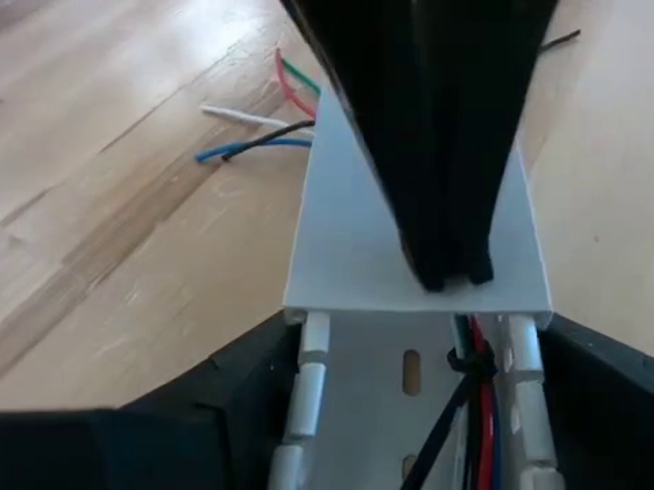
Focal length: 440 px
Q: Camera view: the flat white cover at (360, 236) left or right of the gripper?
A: left
